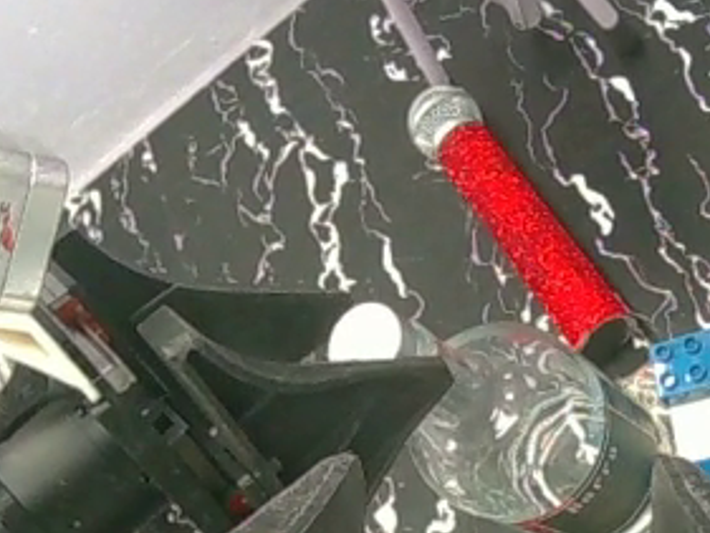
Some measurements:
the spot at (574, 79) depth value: 67 cm.
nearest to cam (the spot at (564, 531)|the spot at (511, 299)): The spot at (564, 531).
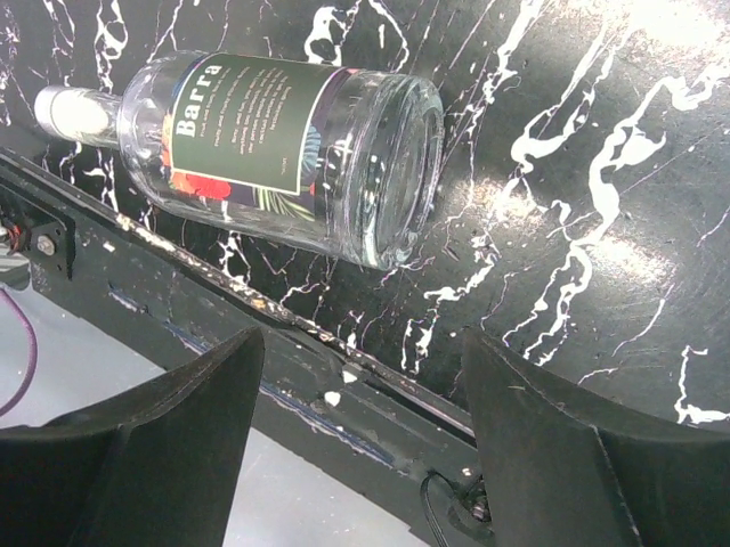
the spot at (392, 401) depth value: 35 cm.
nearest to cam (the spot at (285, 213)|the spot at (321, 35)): The spot at (285, 213).
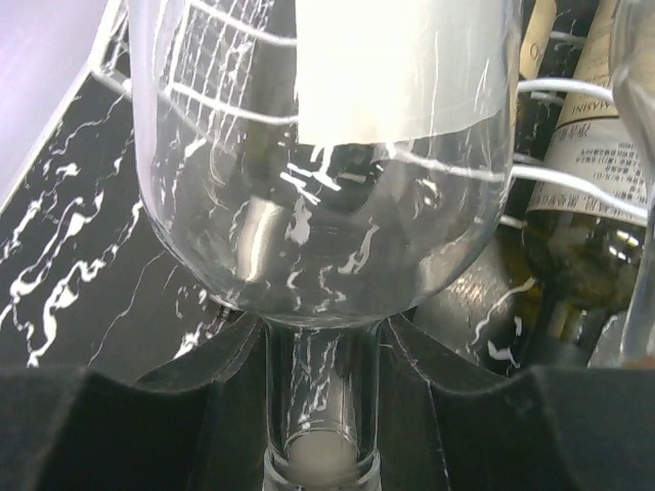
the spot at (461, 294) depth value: 26 cm.
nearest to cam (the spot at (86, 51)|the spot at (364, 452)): The spot at (364, 452).
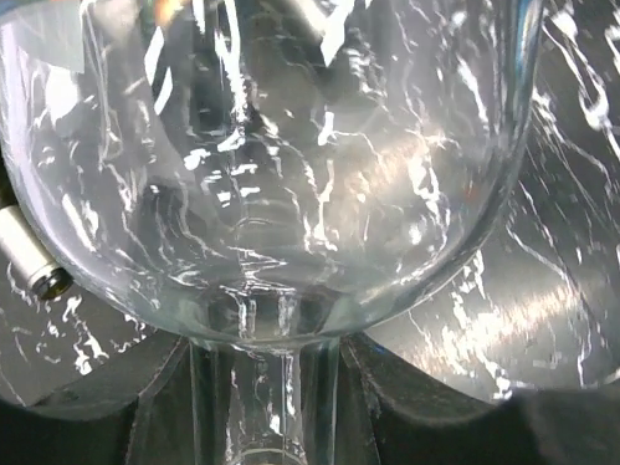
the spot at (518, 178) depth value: 39 cm.
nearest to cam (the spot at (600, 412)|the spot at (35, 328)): The spot at (600, 412).
